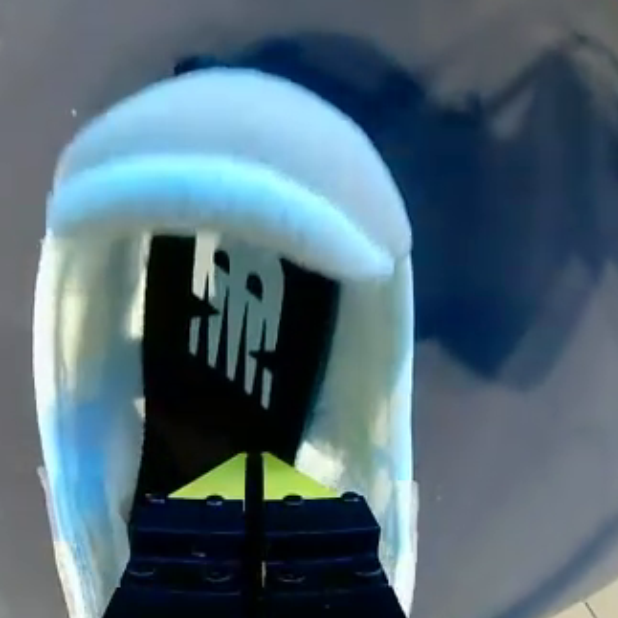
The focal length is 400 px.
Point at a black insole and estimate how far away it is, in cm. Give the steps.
Position in the image: (219, 402)
Edge pixels: (145, 366), (321, 376)
Apparent size = sqrt((321 - 145)^2 + (376 - 366)^2) = 176 px
True size ≈ 5.5 cm
Distance = focal length * true size / apparent size = 400 * 5.5 / 176 = 12.5 cm
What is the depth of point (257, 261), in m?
0.111
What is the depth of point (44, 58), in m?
0.131
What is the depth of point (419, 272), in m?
0.164
